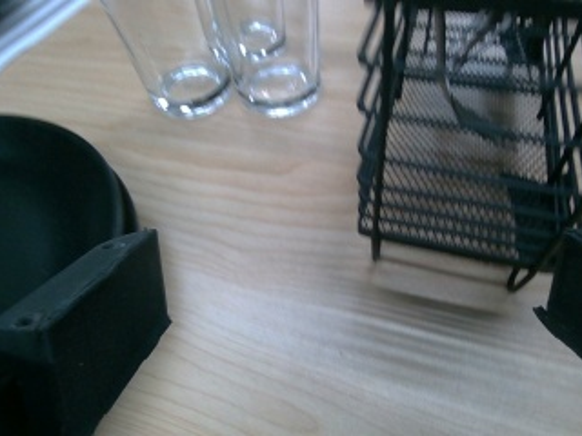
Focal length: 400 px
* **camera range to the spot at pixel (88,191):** 199 millimeters
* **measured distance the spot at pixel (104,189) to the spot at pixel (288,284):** 96 millimeters
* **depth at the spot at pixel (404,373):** 158 millimeters
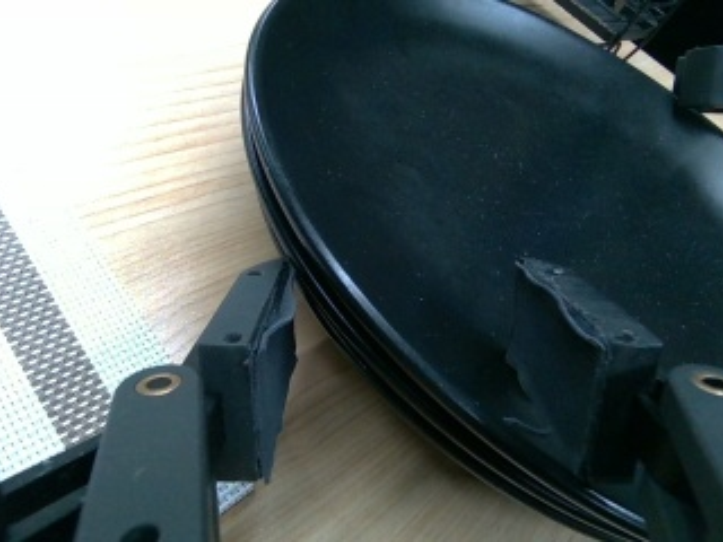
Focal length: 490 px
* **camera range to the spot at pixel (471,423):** 77 millimeters
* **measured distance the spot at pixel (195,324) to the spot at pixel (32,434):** 40 millimeters
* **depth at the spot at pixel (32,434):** 95 millimeters
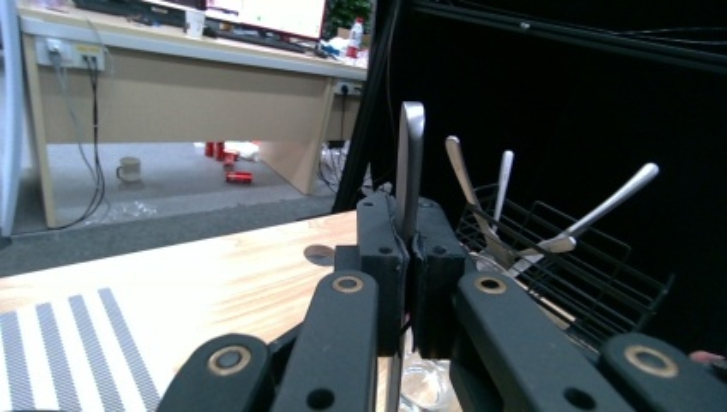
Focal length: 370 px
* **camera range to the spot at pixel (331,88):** 1887 millimeters
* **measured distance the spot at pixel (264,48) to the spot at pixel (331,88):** 380 millimeters
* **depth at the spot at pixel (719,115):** 867 millimeters
